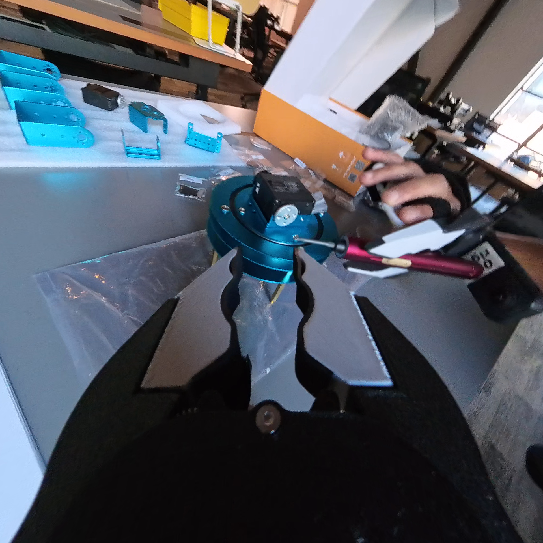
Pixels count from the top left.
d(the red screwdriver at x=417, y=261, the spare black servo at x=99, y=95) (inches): 19.9
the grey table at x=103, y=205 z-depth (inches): 9.7
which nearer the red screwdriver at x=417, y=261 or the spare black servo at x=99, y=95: red screwdriver
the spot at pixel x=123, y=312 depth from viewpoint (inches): 7.1
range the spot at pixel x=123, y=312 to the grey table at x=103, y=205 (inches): 5.5
